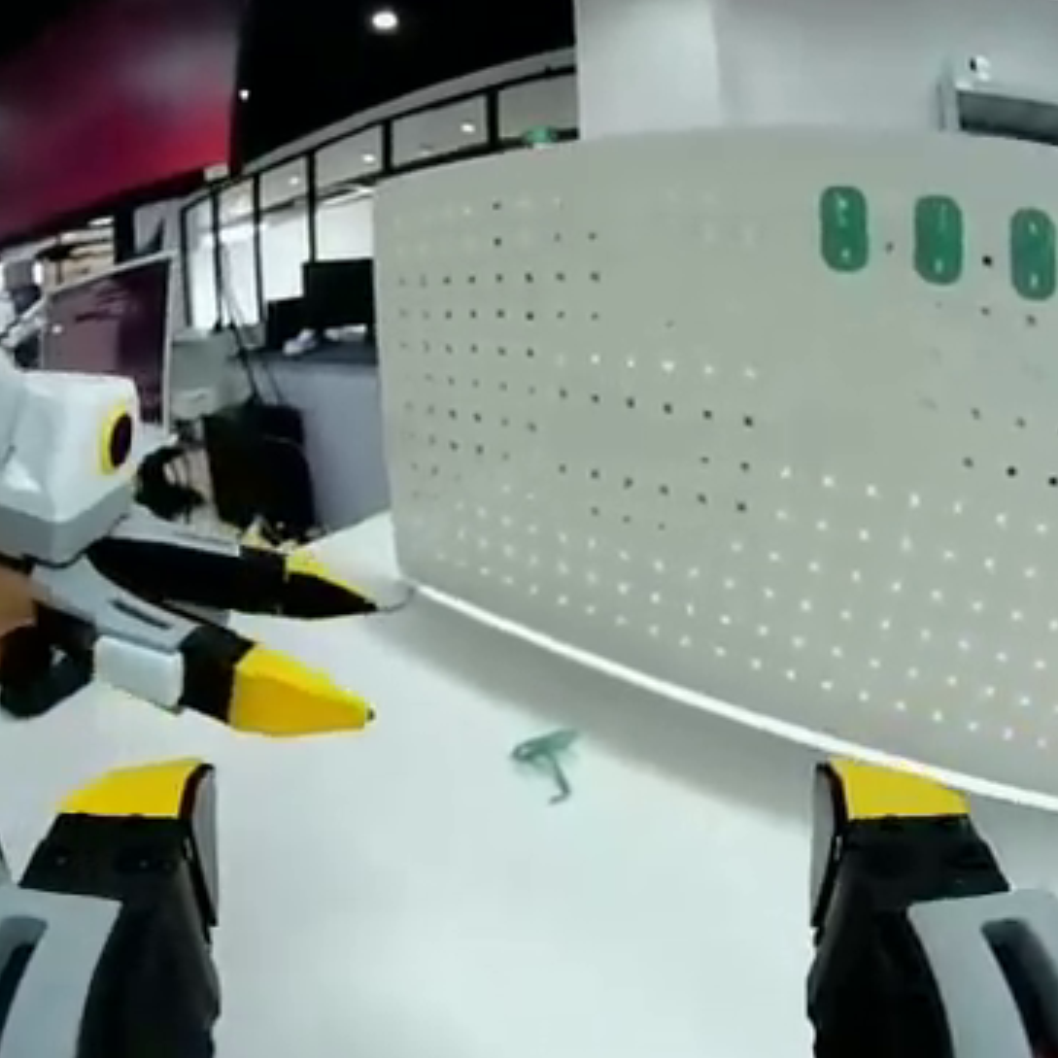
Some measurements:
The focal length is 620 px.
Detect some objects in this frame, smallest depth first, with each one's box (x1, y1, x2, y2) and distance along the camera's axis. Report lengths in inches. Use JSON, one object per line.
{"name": "green plastic pegboard attachment", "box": [912, 195, 965, 286], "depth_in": 9.2}
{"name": "green plastic pegboard attachment", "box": [819, 187, 869, 271], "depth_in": 10.3}
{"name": "green plastic hook", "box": [513, 729, 580, 804], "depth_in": 14.3}
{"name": "black computer monitor", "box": [41, 256, 172, 426], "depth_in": 27.4}
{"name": "black computer monitor", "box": [265, 297, 309, 350], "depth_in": 108.6}
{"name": "black computer monitor", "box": [303, 256, 376, 332], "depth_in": 110.5}

